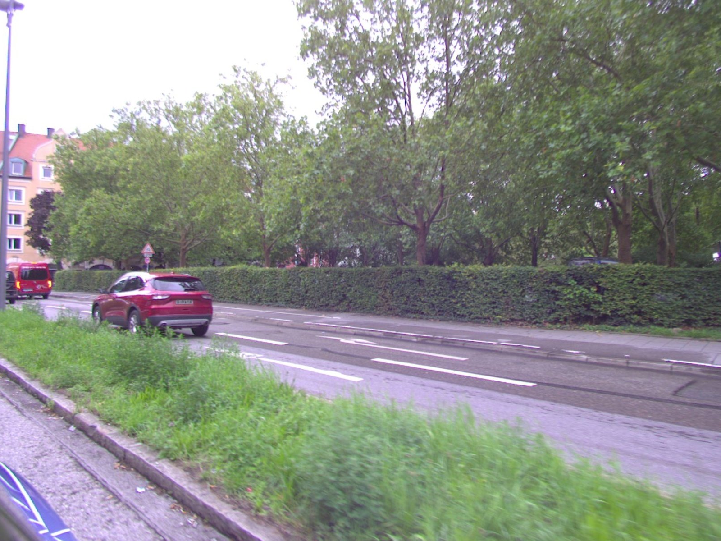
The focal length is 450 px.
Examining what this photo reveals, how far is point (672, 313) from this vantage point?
1146cm

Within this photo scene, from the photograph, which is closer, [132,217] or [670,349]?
[670,349]

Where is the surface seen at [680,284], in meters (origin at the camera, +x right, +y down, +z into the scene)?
(8.36, 0.37, 11.40)

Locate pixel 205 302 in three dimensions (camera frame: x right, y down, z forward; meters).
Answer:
(-3.65, 0.73, 10.79)

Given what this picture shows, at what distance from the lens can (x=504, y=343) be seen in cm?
1036

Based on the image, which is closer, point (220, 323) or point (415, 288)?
point (220, 323)

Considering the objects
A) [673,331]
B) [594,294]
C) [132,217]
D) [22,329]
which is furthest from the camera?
[132,217]

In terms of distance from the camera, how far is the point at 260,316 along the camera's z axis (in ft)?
59.8

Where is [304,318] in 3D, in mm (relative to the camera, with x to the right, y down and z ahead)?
(-2059, 1759, 16866)

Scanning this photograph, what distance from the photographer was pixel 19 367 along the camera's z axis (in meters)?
7.00

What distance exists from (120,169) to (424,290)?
30798 millimetres

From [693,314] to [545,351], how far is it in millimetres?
5180

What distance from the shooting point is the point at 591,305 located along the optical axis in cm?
1268

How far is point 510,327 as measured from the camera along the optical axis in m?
13.6

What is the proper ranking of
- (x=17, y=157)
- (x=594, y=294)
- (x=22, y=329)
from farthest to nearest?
1. (x=17, y=157)
2. (x=594, y=294)
3. (x=22, y=329)

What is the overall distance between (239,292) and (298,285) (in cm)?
493

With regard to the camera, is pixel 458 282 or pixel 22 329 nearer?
pixel 22 329

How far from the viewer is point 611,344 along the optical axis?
988 centimetres

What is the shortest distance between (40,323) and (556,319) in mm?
13855

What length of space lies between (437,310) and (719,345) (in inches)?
309

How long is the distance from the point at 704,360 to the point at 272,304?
17.6 metres

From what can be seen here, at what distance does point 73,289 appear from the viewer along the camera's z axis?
140 feet

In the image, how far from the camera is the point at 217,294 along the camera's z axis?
11194 mm
